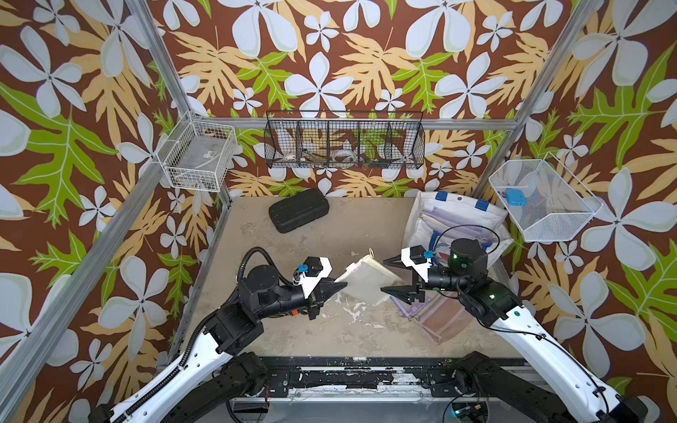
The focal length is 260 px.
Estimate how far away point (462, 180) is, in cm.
117.6
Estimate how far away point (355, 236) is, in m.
1.097
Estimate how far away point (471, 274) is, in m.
0.529
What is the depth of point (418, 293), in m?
0.575
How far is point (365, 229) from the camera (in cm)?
112.4
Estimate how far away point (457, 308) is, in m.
0.883
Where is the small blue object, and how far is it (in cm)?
(514, 197), 87.3 cm
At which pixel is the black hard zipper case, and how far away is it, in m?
(312, 203), 1.143 m
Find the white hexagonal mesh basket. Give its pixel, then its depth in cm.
(557, 208), 78.7 cm
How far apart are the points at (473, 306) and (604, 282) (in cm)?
41.6
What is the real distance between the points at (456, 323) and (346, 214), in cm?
62.2
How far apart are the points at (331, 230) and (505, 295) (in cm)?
72.0
